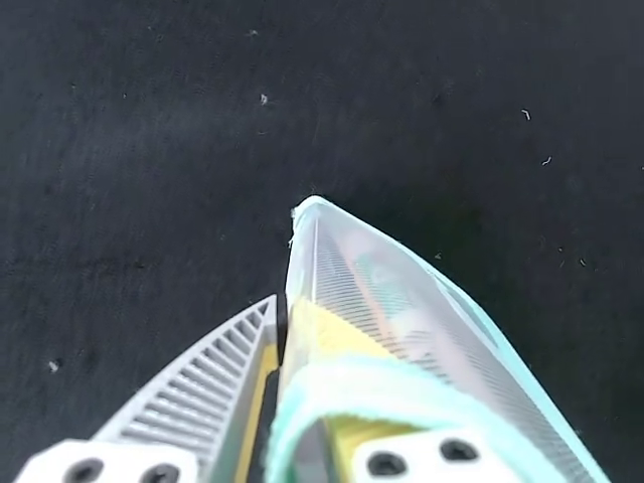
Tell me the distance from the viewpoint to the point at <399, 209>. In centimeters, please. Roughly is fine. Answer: ~20 cm
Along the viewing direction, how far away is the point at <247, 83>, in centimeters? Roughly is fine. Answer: ~19 cm
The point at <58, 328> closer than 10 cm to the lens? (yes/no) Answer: no
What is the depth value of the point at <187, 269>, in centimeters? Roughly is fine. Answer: ~19 cm
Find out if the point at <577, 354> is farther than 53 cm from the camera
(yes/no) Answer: no
